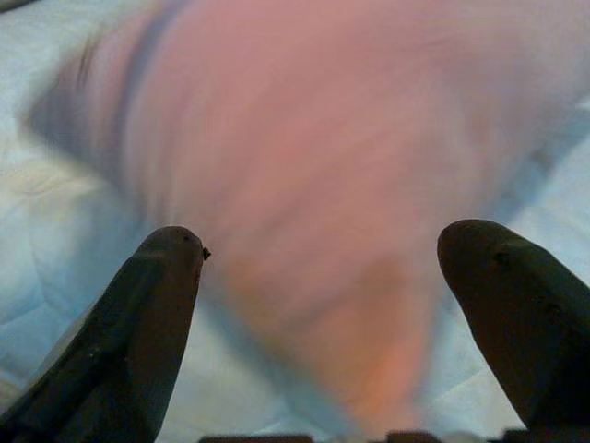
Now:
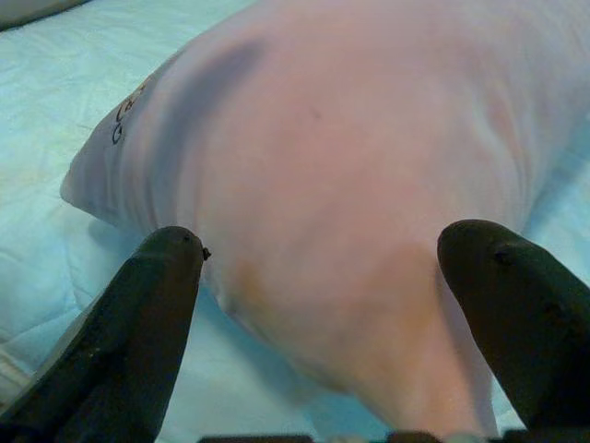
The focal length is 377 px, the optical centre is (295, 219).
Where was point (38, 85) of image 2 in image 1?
out of view
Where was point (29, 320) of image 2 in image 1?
out of view
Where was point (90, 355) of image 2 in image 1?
on the gripper
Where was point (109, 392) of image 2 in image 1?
on the gripper
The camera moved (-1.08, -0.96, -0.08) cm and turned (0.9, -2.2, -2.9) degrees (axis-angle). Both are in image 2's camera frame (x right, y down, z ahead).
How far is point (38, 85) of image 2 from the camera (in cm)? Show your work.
Same point in image 1: out of view, so can't triangulate
Depth: about 44.9 cm
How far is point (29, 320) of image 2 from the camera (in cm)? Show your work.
Same point in image 1: out of view, so can't triangulate
Depth: about 26.3 cm
